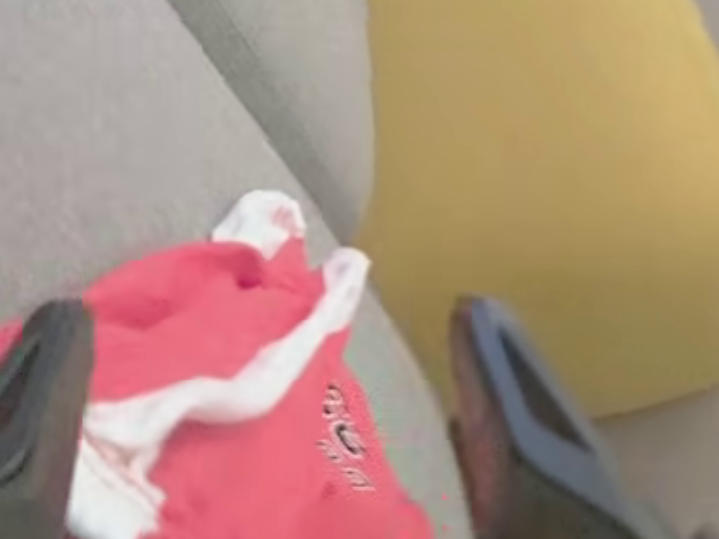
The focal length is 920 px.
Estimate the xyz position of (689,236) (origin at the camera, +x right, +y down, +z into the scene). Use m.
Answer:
(0.279, -0.028, 0.810)

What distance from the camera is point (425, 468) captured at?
62.7 cm

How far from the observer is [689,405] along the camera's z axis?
1.00 m

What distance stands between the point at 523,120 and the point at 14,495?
2.770ft

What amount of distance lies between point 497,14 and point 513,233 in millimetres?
274

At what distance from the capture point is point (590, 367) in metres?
0.91

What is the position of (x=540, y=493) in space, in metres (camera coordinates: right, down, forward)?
(0.016, 0.020, 0.083)

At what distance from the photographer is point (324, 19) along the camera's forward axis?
2.397 ft

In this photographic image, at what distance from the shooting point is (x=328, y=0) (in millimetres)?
752

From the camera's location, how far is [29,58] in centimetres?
25.2

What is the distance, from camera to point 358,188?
79.4cm

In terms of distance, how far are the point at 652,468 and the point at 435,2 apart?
0.54m

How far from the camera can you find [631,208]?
2.665 feet

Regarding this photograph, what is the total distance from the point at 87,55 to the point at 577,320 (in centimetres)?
63.5

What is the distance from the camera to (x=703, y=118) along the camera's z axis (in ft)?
2.82

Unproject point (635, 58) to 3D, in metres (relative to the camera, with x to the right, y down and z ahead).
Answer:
(0.260, -0.200, 0.896)
